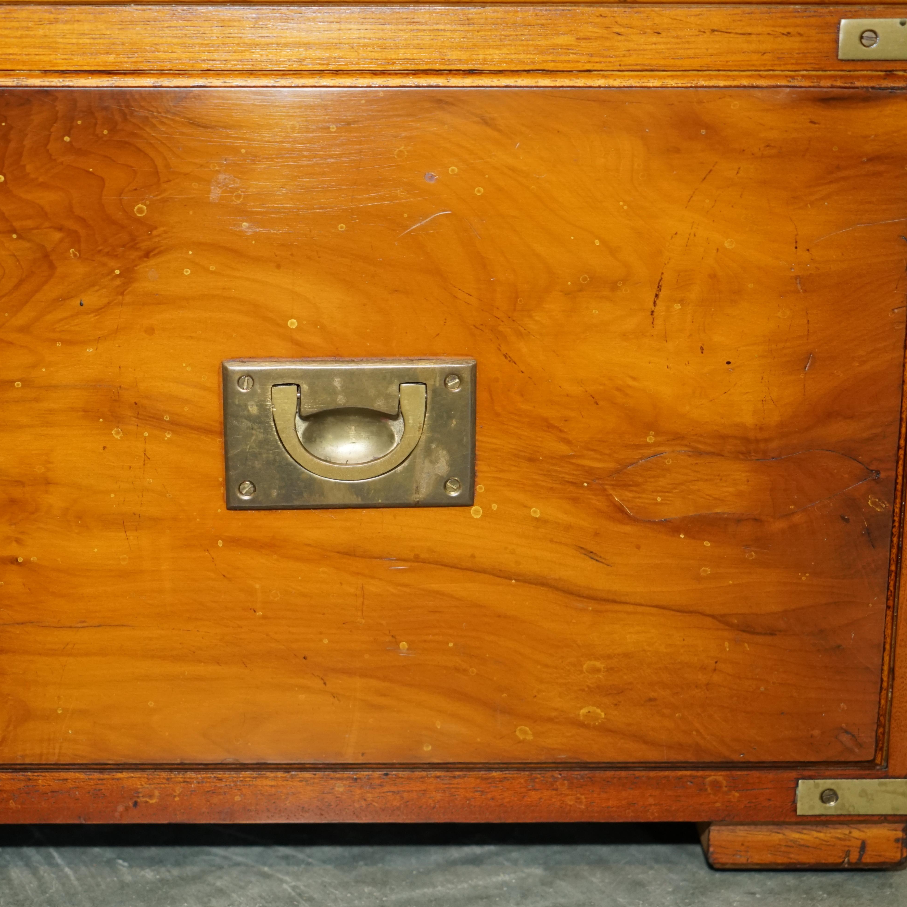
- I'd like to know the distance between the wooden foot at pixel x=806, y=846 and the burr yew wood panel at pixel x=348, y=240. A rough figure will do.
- 298 mm
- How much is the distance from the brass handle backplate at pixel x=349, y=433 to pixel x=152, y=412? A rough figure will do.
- 75 mm
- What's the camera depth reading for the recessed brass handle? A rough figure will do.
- 690 mm
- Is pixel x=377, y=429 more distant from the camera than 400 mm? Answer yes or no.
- yes
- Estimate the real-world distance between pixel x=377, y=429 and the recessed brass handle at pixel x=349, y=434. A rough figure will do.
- 11 mm
